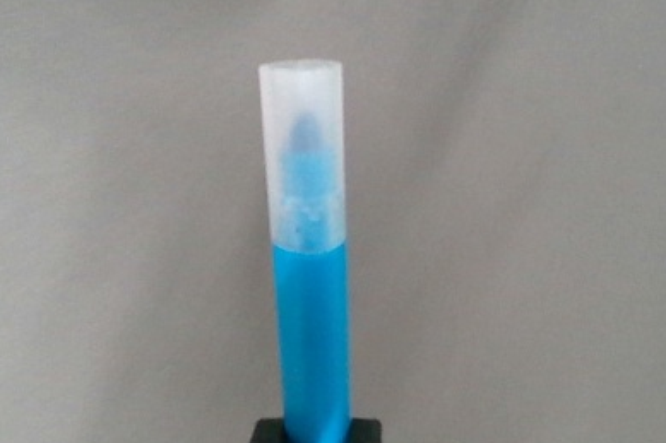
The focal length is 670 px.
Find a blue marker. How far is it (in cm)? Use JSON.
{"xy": [302, 91], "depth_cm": 12.0}
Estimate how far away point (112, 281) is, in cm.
28.8
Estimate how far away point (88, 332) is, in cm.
29.5
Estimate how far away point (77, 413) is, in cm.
31.1
